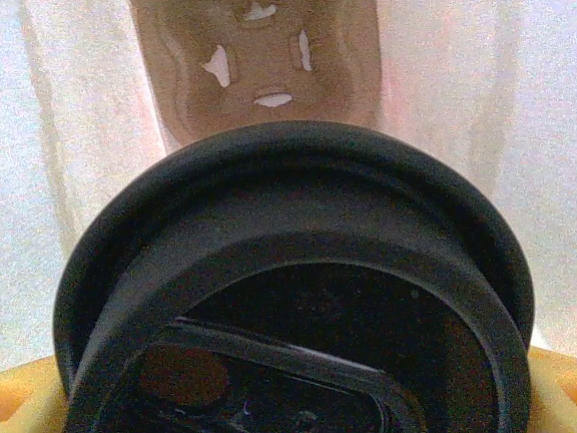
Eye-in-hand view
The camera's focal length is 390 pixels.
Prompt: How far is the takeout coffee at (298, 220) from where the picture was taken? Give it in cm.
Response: 5.1 cm.

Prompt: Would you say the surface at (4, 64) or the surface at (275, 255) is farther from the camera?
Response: The surface at (4, 64).

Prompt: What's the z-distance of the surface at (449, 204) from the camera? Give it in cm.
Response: 6.3 cm.

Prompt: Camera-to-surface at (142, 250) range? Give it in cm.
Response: 6.4 cm.

